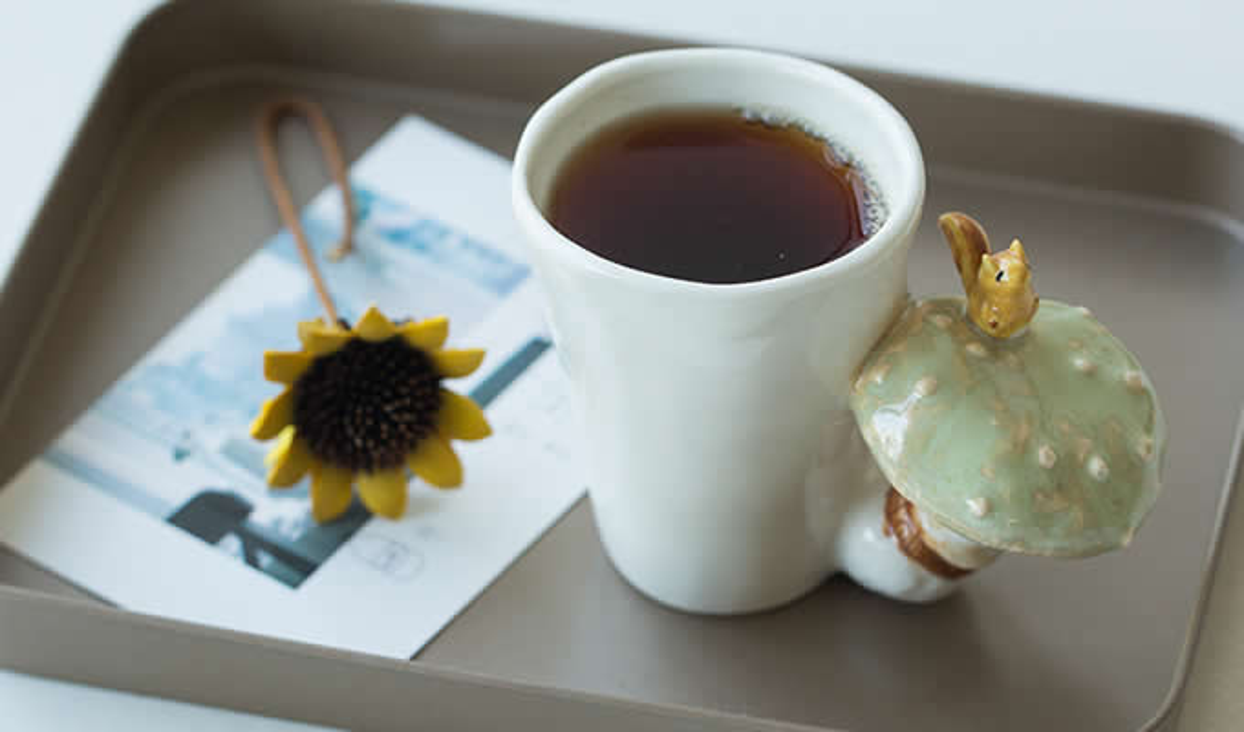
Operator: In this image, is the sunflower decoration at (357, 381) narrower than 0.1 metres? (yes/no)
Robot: Yes
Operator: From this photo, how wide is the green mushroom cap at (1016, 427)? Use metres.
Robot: Approximately 0.066 metres
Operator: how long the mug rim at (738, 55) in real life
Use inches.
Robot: Approximately 3.4 inches
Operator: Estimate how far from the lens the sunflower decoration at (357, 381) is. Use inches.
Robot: Approximately 20.6 inches
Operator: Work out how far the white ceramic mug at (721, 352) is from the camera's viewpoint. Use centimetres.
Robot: Approximately 44.4 centimetres
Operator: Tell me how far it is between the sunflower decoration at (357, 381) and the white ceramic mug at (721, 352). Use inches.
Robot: Approximately 4.6 inches
